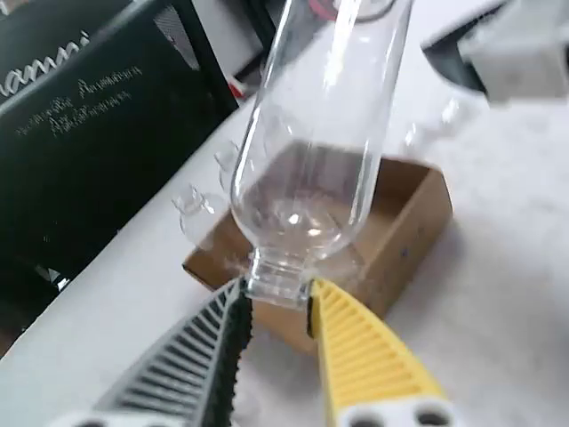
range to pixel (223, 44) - 213.4 cm
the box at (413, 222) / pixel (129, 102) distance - 49.5 cm
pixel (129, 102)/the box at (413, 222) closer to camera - the box at (413, 222)
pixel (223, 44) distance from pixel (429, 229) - 210.1 cm
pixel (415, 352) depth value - 25.6 cm
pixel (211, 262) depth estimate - 35.4 cm
